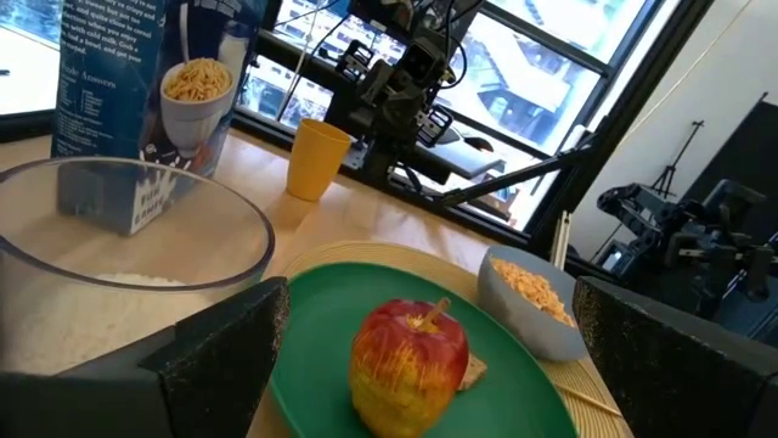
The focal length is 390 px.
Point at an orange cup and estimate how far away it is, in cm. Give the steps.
Pixel: (322, 141)
Opposite edges: (295, 196), (329, 125)
Span in the image = √((329 − 295)² + (196 − 125)²) = 79 px
Actual span ≈ 11.9 cm
Depth = focal length × actual span ÷ span in the image = 390 × 11.9 ÷ 79 = 58.7 cm
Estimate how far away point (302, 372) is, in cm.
27.6
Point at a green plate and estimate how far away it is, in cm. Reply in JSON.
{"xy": [512, 406], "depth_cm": 34.8}
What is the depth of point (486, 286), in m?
0.456
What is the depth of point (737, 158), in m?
2.529
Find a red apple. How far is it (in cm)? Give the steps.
Pixel: (409, 347)
Opposite edges: (350, 368), (466, 368)
Span in the image = 466 − 350 = 116 px
Actual span ≈ 7.3 cm
Depth = focal length × actual span ÷ span in the image = 390 × 7.3 ÷ 116 = 24.5 cm
